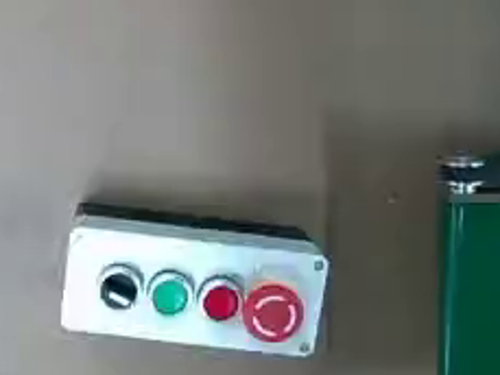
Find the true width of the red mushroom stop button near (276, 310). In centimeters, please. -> Something like 3.8 centimeters.
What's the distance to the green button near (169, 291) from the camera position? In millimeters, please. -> 548 millimeters or so.
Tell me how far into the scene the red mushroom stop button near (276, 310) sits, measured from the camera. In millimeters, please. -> 540 millimeters or so.
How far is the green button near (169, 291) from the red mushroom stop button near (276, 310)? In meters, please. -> It's about 0.069 meters.
